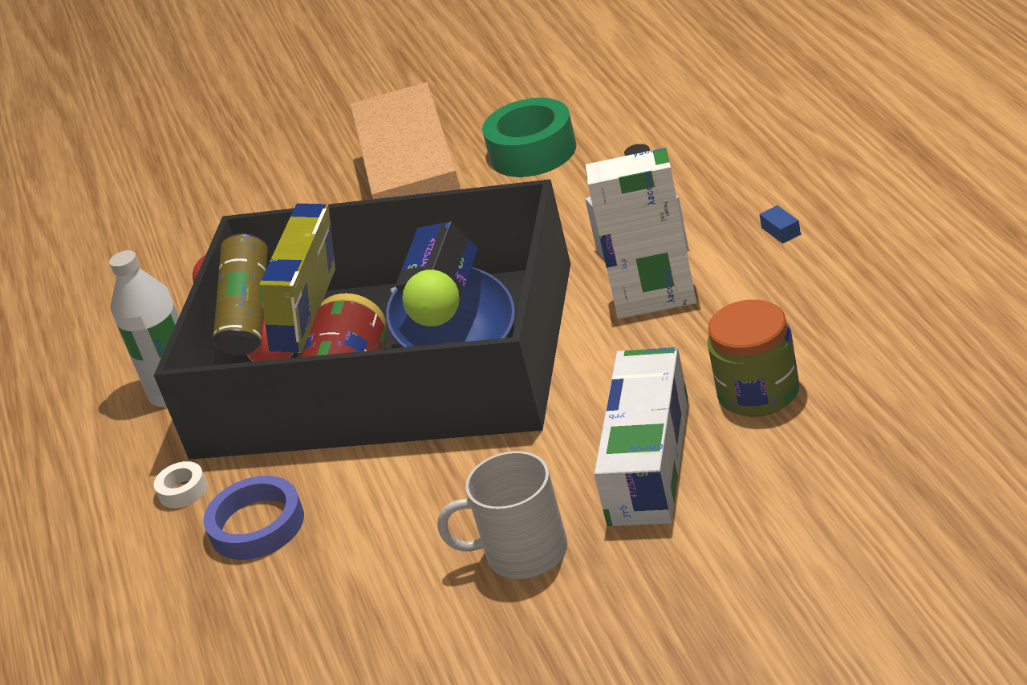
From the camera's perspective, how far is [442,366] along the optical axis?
1.922 meters

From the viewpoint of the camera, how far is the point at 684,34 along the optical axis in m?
2.577

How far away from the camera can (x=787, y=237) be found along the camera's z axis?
2133 millimetres

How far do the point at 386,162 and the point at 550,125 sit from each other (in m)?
0.225

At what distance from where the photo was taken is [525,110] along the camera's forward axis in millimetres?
2417

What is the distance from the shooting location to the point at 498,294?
6.912ft

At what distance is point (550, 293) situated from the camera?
205.9 centimetres

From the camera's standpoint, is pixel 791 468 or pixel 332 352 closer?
pixel 791 468

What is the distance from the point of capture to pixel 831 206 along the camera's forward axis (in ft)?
7.127

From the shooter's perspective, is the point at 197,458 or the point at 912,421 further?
the point at 197,458

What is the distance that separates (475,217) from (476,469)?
458 millimetres

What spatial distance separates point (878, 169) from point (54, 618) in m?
1.072

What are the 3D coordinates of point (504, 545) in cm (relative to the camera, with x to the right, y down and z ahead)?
(-0.9, 19.2, 176.4)

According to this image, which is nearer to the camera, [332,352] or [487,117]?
[332,352]

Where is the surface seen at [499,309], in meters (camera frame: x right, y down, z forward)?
(-0.016, -0.038, 2.105)

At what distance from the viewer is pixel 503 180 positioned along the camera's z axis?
237.2 centimetres

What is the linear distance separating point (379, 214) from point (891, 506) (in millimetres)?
725
